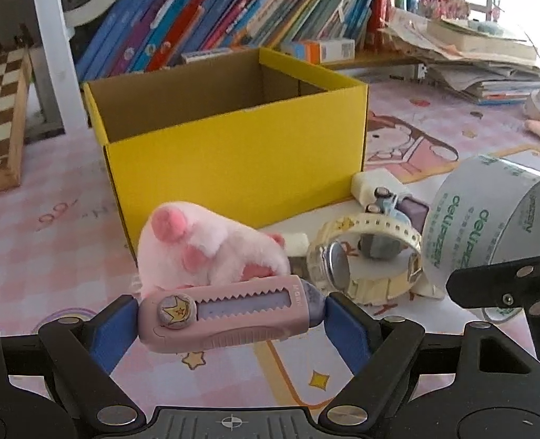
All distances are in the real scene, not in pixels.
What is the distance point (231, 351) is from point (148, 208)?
0.409ft

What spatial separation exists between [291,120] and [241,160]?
0.053m

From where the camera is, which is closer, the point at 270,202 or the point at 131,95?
the point at 270,202

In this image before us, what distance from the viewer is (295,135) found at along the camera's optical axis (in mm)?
325

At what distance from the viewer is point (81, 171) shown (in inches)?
18.34

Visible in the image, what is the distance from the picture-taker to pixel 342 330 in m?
0.124

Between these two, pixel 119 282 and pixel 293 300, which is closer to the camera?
pixel 293 300

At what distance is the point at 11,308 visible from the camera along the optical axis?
27.7 cm

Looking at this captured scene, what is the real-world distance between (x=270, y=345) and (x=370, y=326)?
162mm

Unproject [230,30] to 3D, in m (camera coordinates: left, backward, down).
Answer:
(0.068, -0.666, -0.350)

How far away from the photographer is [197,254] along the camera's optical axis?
0.243 m

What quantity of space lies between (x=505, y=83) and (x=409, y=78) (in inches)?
8.28

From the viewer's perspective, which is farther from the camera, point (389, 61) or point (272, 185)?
point (389, 61)

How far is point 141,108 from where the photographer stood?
0.447m

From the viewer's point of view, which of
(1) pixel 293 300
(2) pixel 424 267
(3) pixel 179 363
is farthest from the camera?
(3) pixel 179 363

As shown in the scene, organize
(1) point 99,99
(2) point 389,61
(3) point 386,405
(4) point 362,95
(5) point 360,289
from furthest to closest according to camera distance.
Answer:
(2) point 389,61 → (1) point 99,99 → (4) point 362,95 → (5) point 360,289 → (3) point 386,405

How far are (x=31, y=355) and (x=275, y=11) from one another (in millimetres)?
740

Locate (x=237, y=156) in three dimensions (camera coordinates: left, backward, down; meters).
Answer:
(0.026, -0.307, -0.050)

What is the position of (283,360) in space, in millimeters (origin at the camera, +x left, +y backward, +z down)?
(-10, -248, 93)

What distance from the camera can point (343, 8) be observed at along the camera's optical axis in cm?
71.7

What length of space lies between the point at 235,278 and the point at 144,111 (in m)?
0.296

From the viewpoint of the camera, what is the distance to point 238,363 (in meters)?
0.247

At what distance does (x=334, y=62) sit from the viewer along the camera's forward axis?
0.708 metres
